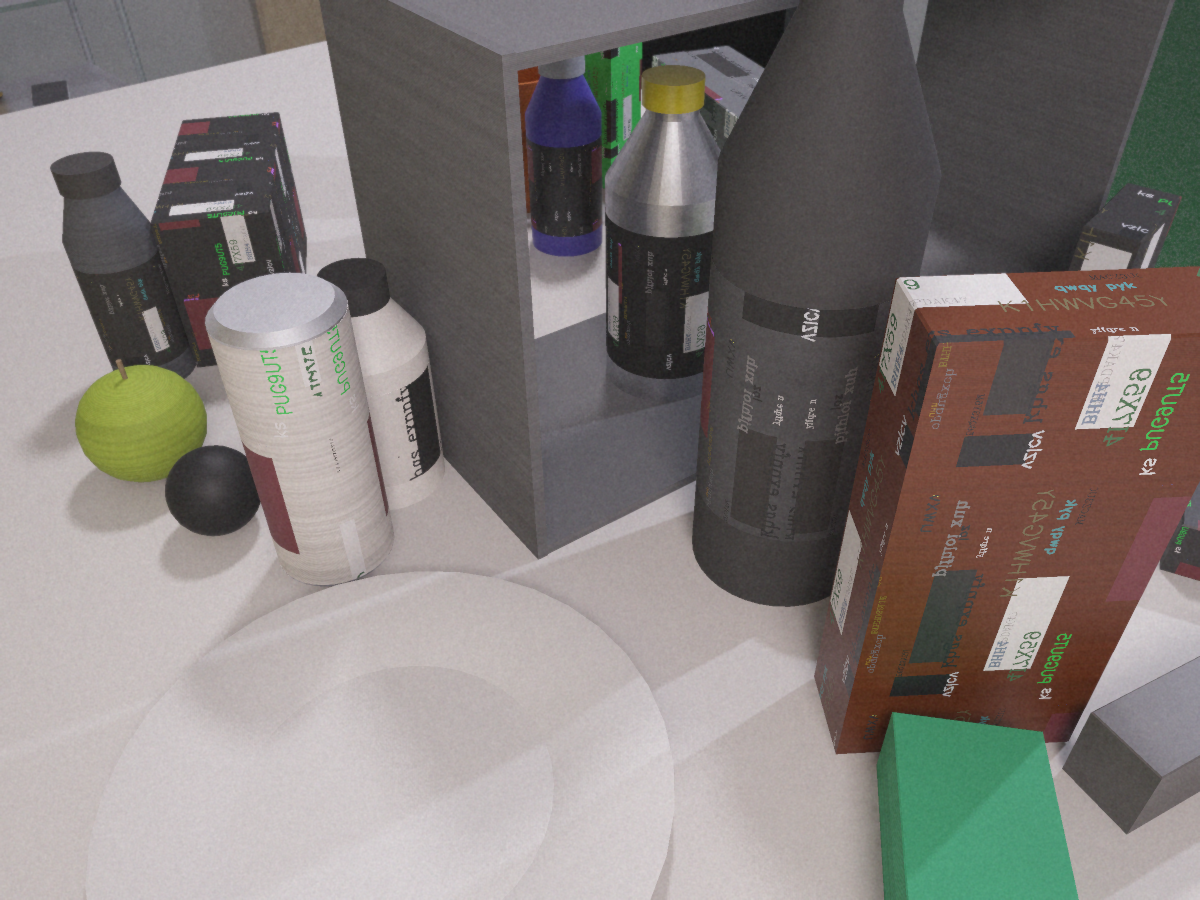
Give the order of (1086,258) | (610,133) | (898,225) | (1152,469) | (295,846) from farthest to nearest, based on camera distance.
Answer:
(610,133), (1086,258), (295,846), (898,225), (1152,469)

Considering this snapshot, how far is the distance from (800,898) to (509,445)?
0.693 feet

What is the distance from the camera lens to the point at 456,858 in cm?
33.1

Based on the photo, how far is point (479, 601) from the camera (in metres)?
0.410

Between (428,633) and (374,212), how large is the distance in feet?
0.651

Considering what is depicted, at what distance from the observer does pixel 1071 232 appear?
2.004 feet

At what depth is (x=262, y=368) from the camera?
35.6 cm

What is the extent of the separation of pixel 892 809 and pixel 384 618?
0.212 meters

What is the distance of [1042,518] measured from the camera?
0.291 m

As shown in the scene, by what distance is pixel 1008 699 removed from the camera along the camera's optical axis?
34.8 centimetres

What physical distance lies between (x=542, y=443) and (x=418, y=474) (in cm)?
7.0

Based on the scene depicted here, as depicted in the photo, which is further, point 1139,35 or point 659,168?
point 1139,35

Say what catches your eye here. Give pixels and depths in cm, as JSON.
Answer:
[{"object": "bottle", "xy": [119, 266], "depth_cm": 50.8}]

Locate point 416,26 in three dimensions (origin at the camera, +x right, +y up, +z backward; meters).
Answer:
(-0.066, 0.152, -0.346)

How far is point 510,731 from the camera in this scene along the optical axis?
37.0cm

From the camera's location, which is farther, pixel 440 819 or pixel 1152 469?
pixel 440 819

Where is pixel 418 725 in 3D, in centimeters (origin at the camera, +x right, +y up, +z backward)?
(-7.0, -10.6, -37.3)

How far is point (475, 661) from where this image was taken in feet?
1.292
